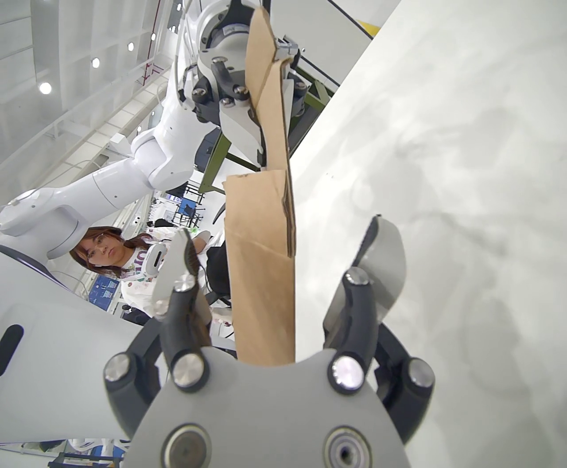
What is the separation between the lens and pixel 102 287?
3647 millimetres

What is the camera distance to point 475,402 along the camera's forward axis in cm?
14.0

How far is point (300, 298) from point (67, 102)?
5.950 m

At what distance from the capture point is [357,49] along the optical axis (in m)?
1.109

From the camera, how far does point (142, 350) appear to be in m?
0.073

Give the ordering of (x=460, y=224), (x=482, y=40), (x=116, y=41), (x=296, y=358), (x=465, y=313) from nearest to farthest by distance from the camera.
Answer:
(x=465, y=313) < (x=460, y=224) < (x=482, y=40) < (x=296, y=358) < (x=116, y=41)

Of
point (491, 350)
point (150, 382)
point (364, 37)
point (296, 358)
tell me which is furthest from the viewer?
point (364, 37)

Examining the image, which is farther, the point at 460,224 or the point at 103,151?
the point at 103,151

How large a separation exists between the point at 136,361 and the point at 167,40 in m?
7.195

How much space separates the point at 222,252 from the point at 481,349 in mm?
672

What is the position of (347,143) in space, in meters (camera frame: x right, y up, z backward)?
(0.116, 0.141, -0.391)

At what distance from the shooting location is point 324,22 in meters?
1.070

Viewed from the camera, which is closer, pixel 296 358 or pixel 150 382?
pixel 150 382

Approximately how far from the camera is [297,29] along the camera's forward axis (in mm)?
1121

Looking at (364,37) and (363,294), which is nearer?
(363,294)

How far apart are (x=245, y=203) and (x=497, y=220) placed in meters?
0.205

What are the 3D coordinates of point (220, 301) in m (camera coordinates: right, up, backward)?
(-0.299, -0.383, -0.987)

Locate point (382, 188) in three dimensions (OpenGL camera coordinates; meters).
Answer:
(0.135, 0.043, -0.288)

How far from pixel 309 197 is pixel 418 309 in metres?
0.298

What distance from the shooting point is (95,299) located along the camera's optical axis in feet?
11.621

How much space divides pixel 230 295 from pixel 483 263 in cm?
79.1

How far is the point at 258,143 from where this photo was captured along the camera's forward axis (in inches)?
5.13

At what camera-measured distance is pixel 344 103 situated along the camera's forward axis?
435 mm
